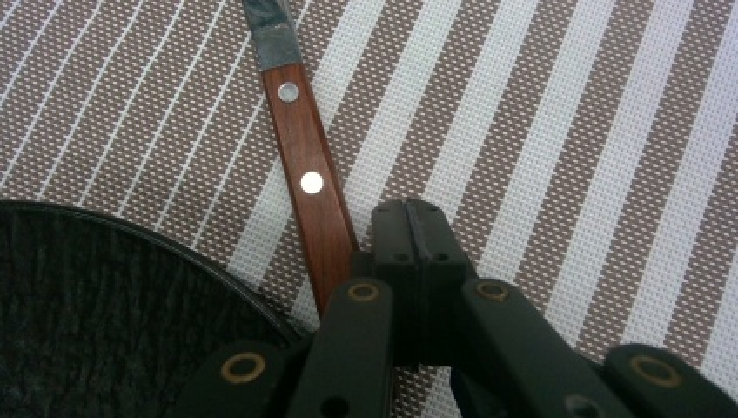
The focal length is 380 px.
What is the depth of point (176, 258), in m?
0.088
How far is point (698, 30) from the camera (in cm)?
11.8
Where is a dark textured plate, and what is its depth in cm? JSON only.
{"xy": [120, 309], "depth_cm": 9.2}
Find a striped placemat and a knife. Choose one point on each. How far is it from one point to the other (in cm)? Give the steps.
Striped placemat: pixel (538, 114), depth ≈ 11.5 cm
Knife: pixel (319, 202), depth ≈ 10.3 cm
Offset in the image plane ≈ 7.1 cm
Depth offset = 11.5 − 10.3 = 1.2 cm
Total distance = √(offset in the image plane² + depth offset²) = √(7.1² + 1.2²) = 7.2 cm
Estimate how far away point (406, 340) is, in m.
0.076
